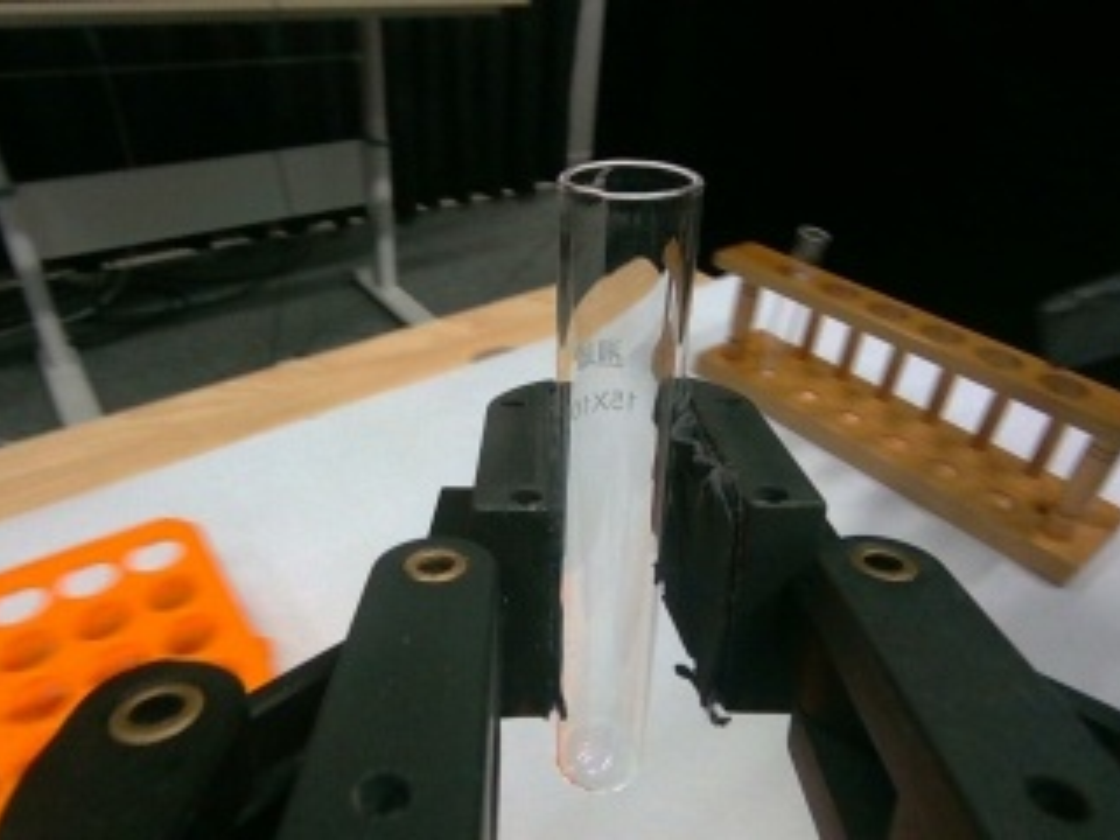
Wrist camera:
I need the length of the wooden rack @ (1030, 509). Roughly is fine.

The length of the wooden rack @ (1030, 509) is about 21 cm.

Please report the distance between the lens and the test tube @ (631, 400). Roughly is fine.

By my estimate, the test tube @ (631, 400) is 8 cm from the camera.

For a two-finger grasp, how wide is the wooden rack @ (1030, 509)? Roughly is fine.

To grasp the wooden rack @ (1030, 509), the gripper must open about 9 cm.

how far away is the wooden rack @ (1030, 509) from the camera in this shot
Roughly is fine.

The depth of the wooden rack @ (1030, 509) is 38 cm.

